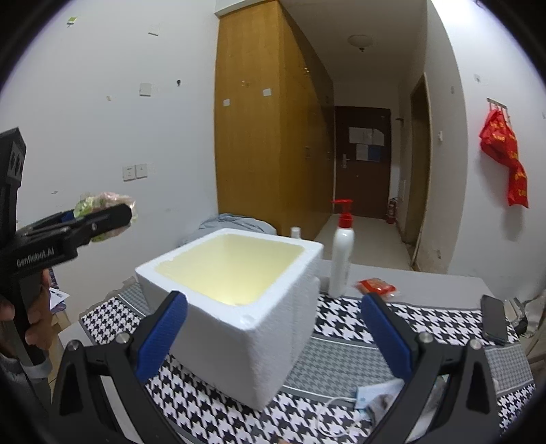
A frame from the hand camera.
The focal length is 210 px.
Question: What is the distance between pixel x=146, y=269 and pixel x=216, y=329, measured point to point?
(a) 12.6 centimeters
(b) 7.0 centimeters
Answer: (a) 12.6 centimeters

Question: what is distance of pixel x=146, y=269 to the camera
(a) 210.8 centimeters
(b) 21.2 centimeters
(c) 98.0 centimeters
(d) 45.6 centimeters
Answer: (b) 21.2 centimeters

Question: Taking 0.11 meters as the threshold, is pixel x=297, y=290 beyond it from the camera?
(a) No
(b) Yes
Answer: (b) Yes

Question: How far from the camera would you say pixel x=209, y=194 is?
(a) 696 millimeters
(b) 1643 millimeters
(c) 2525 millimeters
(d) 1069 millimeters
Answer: (b) 1643 millimeters

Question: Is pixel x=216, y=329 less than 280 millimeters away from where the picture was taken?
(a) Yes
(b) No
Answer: (a) Yes

